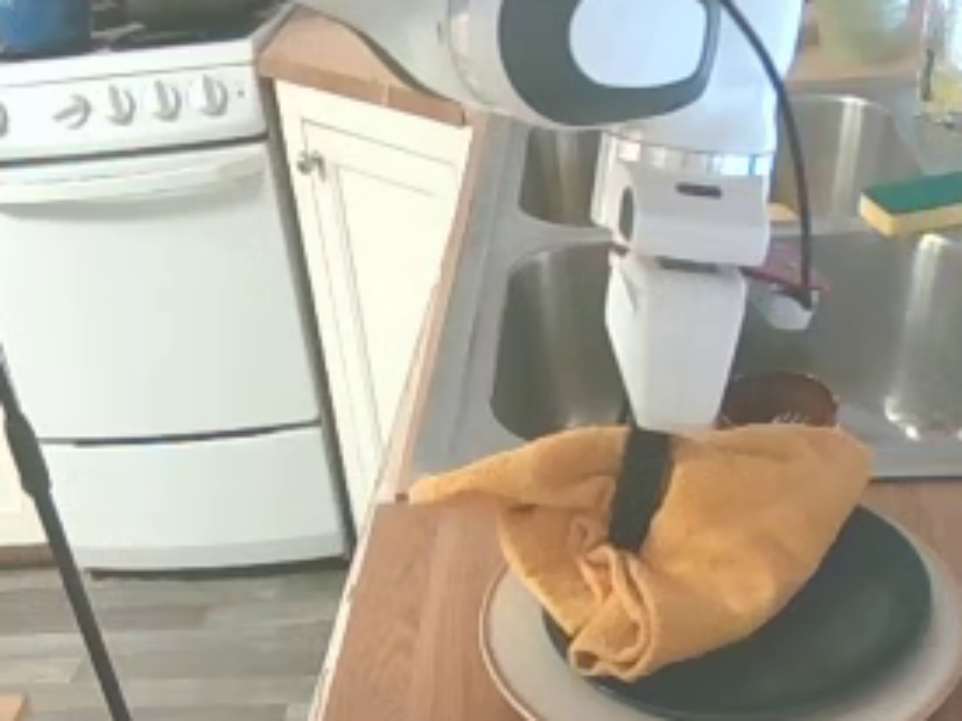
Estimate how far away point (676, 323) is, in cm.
62.6
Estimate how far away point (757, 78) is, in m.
0.643
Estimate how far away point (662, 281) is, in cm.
62.6
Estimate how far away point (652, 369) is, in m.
0.632
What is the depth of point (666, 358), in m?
0.629
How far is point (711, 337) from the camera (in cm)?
62.7
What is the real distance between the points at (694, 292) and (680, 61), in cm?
10.3
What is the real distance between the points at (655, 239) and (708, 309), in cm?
4.0
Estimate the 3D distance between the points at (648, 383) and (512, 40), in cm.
16.6
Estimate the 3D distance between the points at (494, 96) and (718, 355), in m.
0.158
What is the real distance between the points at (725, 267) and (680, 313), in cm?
3.2
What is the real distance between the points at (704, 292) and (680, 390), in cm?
4.7
